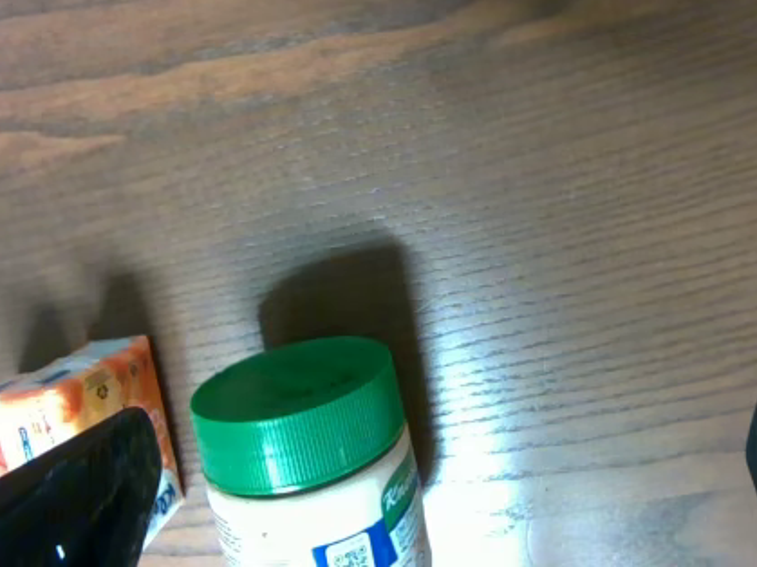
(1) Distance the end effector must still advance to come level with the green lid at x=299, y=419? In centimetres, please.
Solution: 5.4cm
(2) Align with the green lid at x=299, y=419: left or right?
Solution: left
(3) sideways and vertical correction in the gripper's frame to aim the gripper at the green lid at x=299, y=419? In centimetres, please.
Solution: left: 3.9cm, down: 4.1cm
